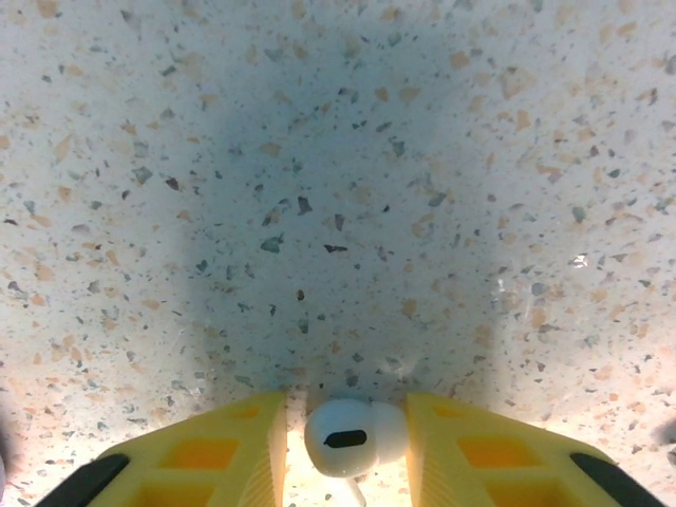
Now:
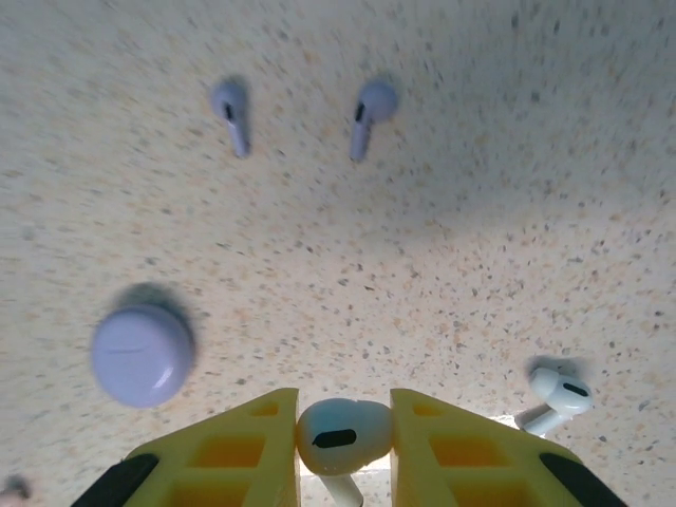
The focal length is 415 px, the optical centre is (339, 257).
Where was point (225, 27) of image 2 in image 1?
out of view
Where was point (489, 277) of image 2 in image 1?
[614, 174]
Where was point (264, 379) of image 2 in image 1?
hidden
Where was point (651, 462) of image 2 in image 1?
out of view
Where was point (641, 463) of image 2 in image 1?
out of view
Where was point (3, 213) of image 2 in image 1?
out of view
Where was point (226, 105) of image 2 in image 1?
out of view
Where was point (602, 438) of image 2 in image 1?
out of view
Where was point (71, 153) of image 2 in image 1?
out of view
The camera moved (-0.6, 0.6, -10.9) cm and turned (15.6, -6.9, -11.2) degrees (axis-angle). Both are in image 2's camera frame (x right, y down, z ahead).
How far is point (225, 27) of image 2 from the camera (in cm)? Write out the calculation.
Match in image 1: out of view, so can't triangulate
Depth by eye ≈ 18.9 cm
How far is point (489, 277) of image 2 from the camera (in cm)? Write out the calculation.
Match in image 1: (614, 174)
Lens distortion: small
Without the rotation = (614, 174) rotated by (-15.6, 6.9, 11.2) degrees = (693, 351)
Disparity in x = 693 - 489 = 204 px
Pixels from centre = 693 - 339 = 354 px
Depth = (focal length * move right - pixels from centre * move ahead) / disparity = (415 * (-0.6) - 354 * (-10.9)) / 204 = (-249 - (-3858.6)) / 204 = 3609.6 / 204 = 17.7 cm
